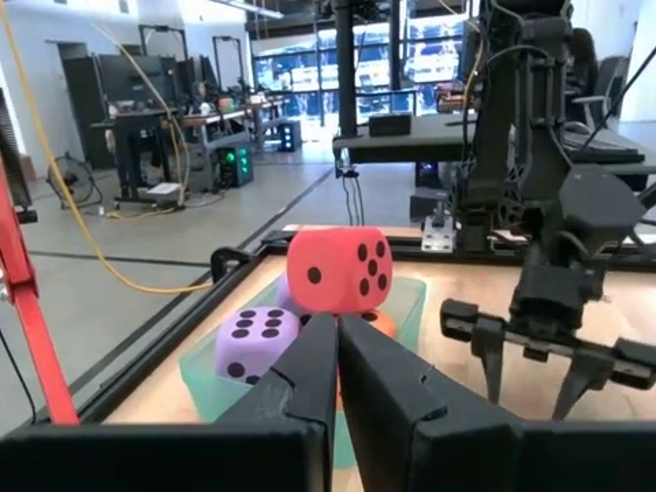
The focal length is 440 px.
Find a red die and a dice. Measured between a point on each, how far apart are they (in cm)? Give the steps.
Red die: pixel (339, 258), depth ≈ 40.1 cm
Dice: pixel (257, 334), depth ≈ 41.5 cm
Gap across the image ≈ 10.3 cm
Depth gap = 41.5 − 40.1 = 1.4 cm
Straight-line distance = √(gap across the image² + depth gap²) = √(10.3² + 1.4²) = 10.4 cm
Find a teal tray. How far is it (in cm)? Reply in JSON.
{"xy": [215, 391], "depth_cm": 39.3}
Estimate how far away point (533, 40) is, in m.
0.457
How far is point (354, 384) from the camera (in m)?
0.089
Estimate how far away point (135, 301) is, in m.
2.560
